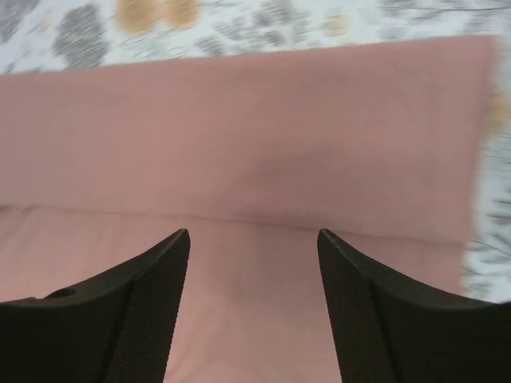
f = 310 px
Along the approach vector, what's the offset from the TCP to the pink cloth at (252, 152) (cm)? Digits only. 9.8
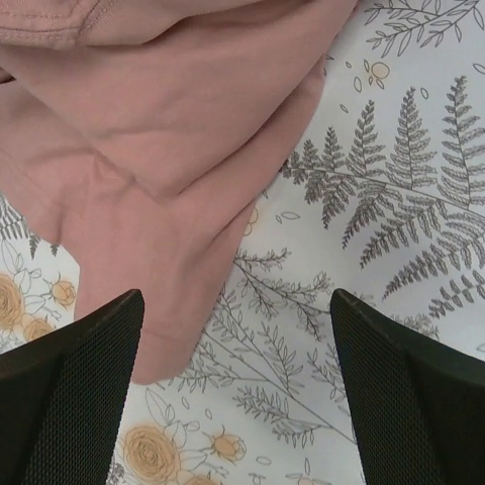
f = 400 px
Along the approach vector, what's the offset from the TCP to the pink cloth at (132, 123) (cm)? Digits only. 7.7
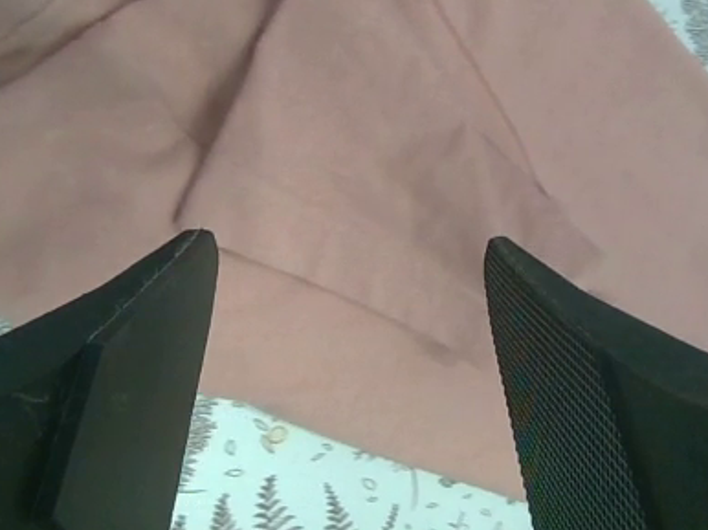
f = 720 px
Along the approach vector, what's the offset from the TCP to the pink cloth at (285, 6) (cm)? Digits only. 10.7
